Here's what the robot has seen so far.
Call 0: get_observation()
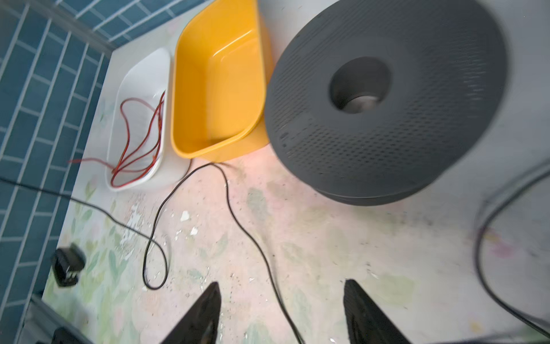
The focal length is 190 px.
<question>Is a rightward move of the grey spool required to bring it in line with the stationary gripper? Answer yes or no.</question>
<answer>No</answer>
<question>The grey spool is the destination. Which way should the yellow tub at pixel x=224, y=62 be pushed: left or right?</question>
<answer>Right</answer>
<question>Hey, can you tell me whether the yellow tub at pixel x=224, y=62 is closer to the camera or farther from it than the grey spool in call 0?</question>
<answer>Farther</answer>
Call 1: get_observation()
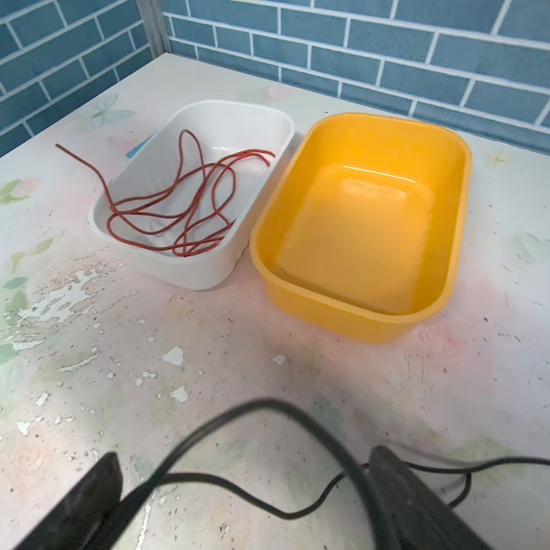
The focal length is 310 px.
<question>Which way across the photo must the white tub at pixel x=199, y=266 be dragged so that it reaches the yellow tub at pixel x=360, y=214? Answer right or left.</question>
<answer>Right</answer>
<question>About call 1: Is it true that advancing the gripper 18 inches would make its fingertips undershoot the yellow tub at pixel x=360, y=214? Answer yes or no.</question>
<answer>No</answer>
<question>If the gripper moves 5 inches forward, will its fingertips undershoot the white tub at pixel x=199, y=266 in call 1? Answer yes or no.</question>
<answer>Yes</answer>
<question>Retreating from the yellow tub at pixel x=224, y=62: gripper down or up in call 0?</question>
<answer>Down</answer>
